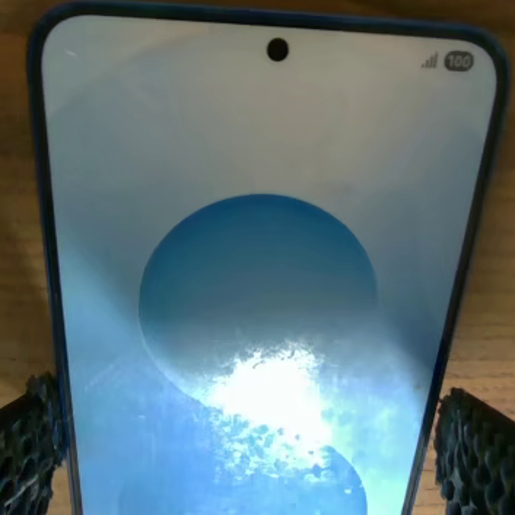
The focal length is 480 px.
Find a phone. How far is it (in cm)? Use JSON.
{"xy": [267, 142], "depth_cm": 8.1}
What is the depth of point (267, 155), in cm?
8.2
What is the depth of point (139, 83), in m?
0.077
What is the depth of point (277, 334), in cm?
9.3
